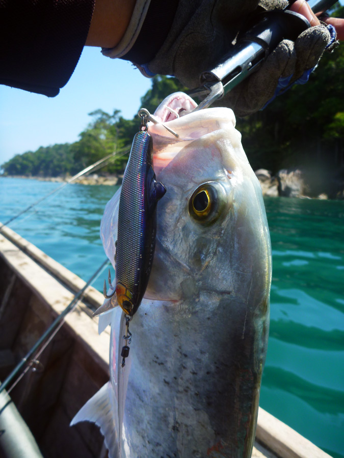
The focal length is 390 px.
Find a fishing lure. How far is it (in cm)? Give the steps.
Pixel: (136, 224)
Opposite edges: (125, 313), (148, 111)
Size in pixels = sqrt((148 - 125)**2 + (313 - 111)**2) = 203 px
Physical size ~ 10.5 cm
Depth = focal length * physical size / size in pixels = 390 * 10.5 / 203 = 20.2 cm
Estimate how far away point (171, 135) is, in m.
0.21
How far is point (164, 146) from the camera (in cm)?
21.8
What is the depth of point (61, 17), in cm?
20.9
